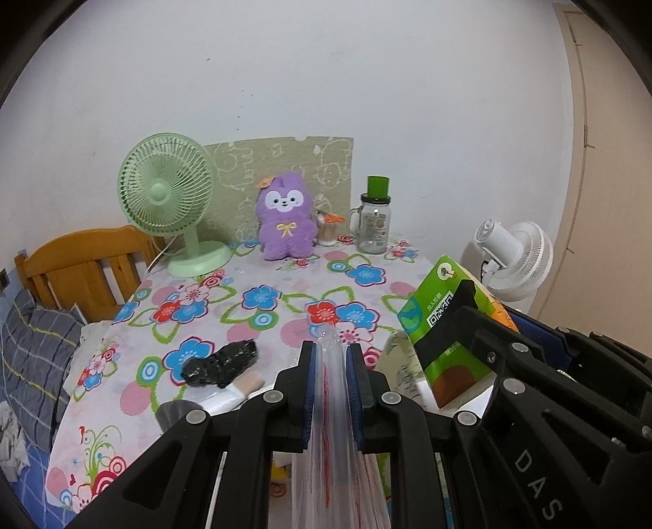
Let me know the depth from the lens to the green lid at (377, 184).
Roughly 53 cm from the viewpoint.

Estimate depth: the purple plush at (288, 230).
Estimated at 55 cm.

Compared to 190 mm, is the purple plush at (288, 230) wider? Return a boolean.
False

